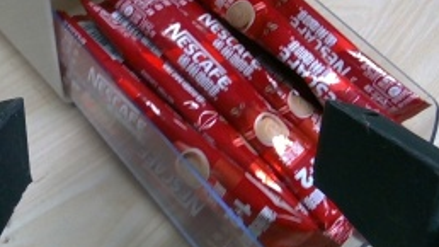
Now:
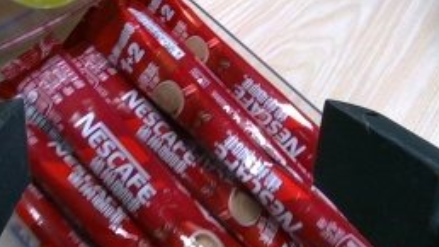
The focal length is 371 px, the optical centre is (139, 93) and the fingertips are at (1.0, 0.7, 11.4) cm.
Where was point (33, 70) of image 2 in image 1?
out of view
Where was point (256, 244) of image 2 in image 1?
[310, 131]
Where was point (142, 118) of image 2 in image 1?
[216, 33]
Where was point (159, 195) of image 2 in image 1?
[234, 84]
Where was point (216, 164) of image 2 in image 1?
[279, 68]
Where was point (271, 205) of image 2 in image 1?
[325, 96]
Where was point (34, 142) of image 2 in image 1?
[135, 40]
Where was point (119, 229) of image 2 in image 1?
[203, 106]
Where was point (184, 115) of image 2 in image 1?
[253, 28]
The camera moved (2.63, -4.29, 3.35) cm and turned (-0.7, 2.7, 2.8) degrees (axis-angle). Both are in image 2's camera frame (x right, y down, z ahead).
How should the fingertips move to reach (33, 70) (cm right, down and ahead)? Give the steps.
Same point in image 1: out of view, so can't triangulate
Estimated depth ≈ 14.8 cm
Right of the camera = (x - centre x) * depth / focal length = (33 - 139) * 14.8 / 371 = -4.2 cm
Down from the camera = (y - centre y) * depth / focal length = (70 - 93) * 14.8 / 371 = -0.9 cm
From the fingertips = (right, down, depth) - fingertips = (-4.2, -0.9, 14.8) - (1.0, 0.7, 11.4) = (-5.2, -1.6, 3.4) cm
Would closing now pinch that exact spot? no
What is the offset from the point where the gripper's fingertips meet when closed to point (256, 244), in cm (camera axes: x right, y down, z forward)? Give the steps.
Same point in image 1: (310, 131)
Lens distortion: small
With the camera's turn undone = (310, 131) rotated by (0.7, -2.7, -2.8) degrees = (291, 118)
Disparity in y = 118 - 244 = -126 px
Pixels from centre = 118 - 93 = 25 px
Depth = (focal length * move down - pixels from centre * move ahead) / disparity = (371 * (-4.29) - 25 * 3.35) / (-126) = (-1591.59 - 83.75) / (-126) = -1675.34 / (-126) = 13.3 cm
Right of the camera = (x - centre x) * depth / focal length = (256 - 139) * 13.3 / 371 = 4.2 cm
Down from the camera = (y - centre y) * depth / focal length = (244 - 93) * 13.3 / 371 = 5.4 cm
From the fingertips = (right, down, depth) - fingertips = (4.2, 5.4, 13.3) - (1.0, 0.7, 11.4) = (3.2, 4.7, 1.9) cm
Would closing now pinch that exact spot? no
